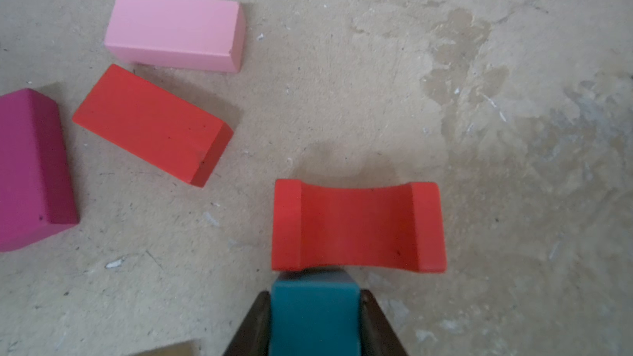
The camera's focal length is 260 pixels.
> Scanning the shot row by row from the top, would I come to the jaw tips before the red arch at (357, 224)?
No.
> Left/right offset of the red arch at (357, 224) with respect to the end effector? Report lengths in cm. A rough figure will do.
Around 2 cm right.
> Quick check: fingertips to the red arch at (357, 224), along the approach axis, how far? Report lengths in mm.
Around 17 mm forward.
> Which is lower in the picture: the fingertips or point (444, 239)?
In the picture, the fingertips appear lower than point (444, 239).
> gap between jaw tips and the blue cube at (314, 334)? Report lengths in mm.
The fingertips are 13 mm from the blue cube at (314, 334).
